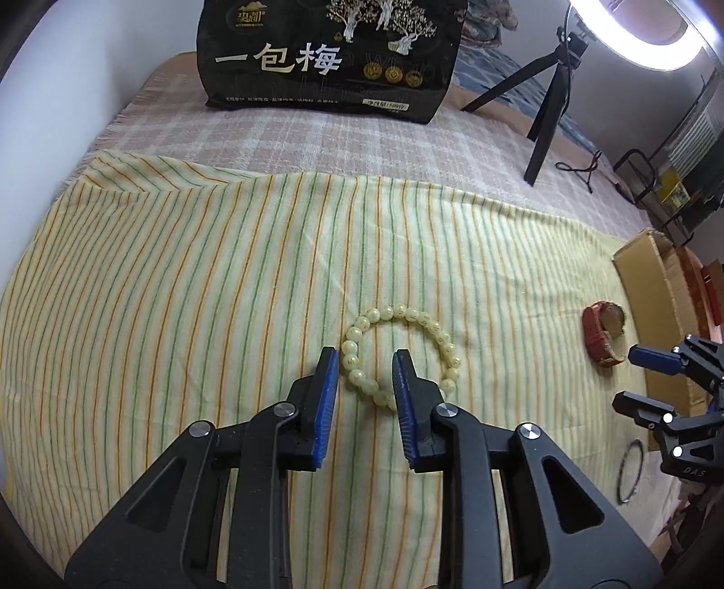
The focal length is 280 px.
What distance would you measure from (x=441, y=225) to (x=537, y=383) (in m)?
0.12

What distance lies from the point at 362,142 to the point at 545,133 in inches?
8.32

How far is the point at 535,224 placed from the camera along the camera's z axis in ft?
0.70

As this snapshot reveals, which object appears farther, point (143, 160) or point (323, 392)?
point (143, 160)

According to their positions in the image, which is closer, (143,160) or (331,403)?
(331,403)

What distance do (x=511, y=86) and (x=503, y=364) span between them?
325 mm

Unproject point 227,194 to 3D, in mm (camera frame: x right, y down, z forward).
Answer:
(-84, -57, 153)

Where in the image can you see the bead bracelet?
(350, 362)

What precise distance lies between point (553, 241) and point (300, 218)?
0.717 ft

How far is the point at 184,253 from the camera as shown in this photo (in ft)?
0.43

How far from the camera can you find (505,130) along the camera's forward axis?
297 millimetres

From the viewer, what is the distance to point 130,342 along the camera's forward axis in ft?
0.34

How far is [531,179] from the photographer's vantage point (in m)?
0.26

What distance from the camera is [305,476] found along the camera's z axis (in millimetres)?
103

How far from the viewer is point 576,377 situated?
156 millimetres

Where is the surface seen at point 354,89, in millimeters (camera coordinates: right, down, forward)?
(-7, -179, 207)

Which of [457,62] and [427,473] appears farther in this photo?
[457,62]

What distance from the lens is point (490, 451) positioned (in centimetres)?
6.3
